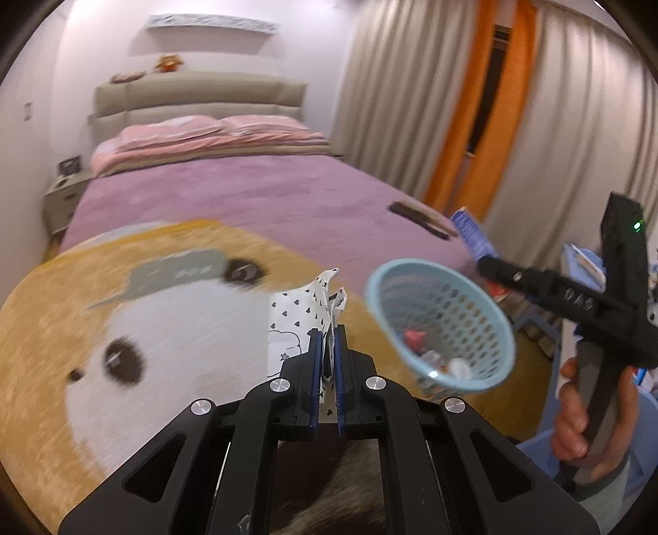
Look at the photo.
* **measured depth of the surface at x=207, y=111:** 60 inches
* **lens-to-surface at x=502, y=272 distance:** 6 inches
* **farther of the surface at x=369, y=214 and the surface at x=248, y=144:** the surface at x=248, y=144
* **more remote of the surface at x=525, y=387 and the surface at x=255, y=344:** the surface at x=525, y=387
* **dist the surface at x=207, y=111 to the surface at x=369, y=214:** 63 inches
